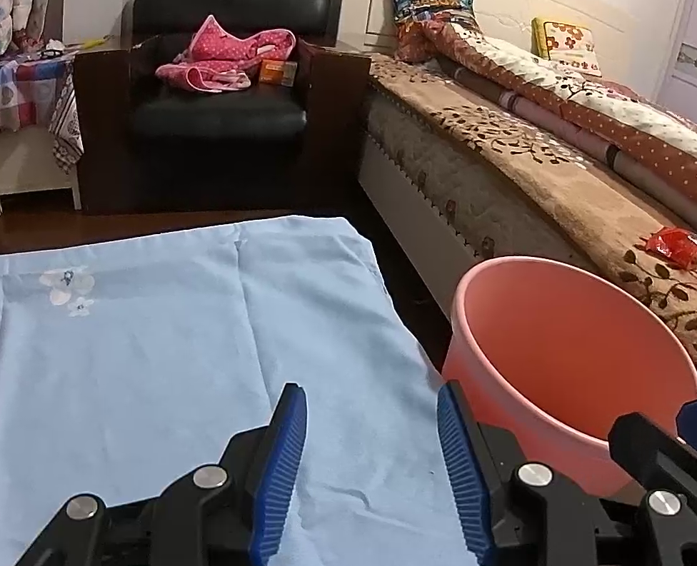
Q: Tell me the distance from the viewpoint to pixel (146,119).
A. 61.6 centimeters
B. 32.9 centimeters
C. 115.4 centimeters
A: C
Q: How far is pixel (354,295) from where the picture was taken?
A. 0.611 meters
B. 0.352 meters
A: B
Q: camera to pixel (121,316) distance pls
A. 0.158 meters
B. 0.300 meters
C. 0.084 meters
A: B
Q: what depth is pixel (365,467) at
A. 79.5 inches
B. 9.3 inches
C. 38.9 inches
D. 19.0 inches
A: B
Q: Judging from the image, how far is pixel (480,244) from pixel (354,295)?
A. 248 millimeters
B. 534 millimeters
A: B
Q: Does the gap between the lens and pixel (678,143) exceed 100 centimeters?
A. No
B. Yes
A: A
